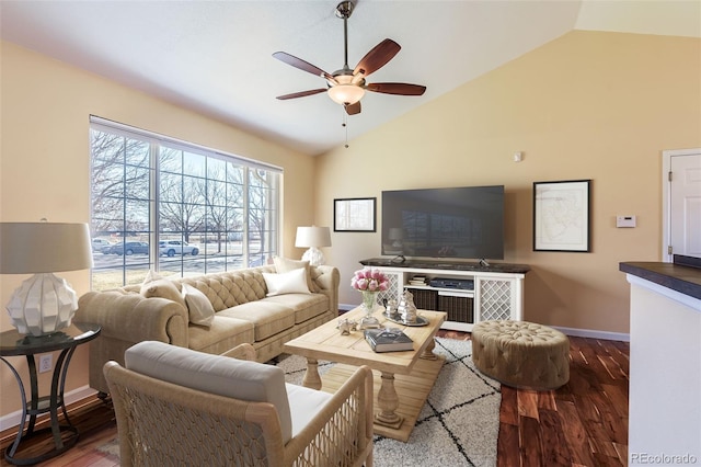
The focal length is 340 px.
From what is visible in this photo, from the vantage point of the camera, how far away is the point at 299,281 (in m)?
3.92

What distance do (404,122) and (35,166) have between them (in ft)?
13.2

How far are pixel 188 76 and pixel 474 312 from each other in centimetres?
381

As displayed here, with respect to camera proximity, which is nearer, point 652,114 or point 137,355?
point 137,355

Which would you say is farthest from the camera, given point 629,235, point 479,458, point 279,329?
point 629,235

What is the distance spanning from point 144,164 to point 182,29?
4.26ft

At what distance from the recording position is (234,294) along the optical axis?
354cm

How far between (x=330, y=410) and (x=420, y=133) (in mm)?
4187

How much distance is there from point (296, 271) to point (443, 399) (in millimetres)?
2140

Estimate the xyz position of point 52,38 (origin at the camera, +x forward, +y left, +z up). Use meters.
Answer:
(2.18, 1.91, 1.25)

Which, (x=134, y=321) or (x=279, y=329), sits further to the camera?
(x=279, y=329)

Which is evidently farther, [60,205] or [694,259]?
[60,205]

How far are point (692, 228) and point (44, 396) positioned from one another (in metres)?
5.89

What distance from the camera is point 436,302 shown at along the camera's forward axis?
14.0ft

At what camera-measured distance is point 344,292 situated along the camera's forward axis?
17.3 ft

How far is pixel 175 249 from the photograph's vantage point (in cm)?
344

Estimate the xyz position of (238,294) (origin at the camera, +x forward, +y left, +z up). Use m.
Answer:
(3.58, 1.18, -0.64)

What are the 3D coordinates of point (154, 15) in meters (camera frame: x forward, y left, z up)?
(2.20, 1.27, 1.41)

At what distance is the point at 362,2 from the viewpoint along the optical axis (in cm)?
254

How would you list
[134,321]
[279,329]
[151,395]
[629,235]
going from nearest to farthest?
[151,395] < [134,321] < [279,329] < [629,235]

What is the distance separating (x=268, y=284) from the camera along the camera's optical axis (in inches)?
155

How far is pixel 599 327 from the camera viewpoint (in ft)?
12.9

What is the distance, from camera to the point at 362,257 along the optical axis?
17.0 feet
